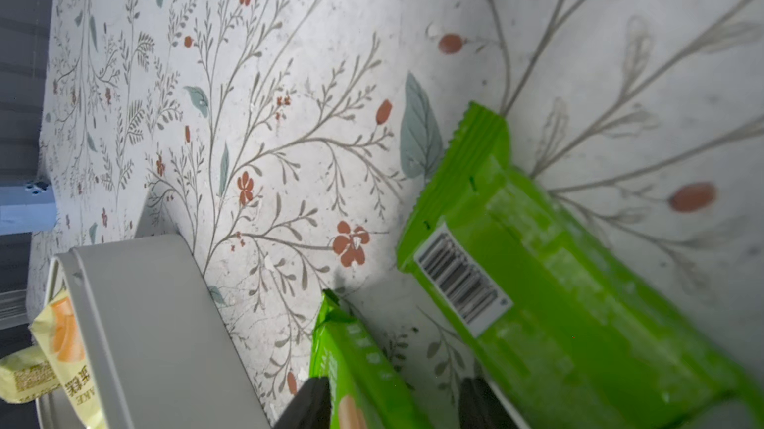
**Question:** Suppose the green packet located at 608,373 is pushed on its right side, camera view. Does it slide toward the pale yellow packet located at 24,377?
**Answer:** yes

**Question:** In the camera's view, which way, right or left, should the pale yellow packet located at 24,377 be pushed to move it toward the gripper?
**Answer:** right

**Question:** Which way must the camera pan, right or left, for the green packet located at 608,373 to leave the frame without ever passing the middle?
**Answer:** left

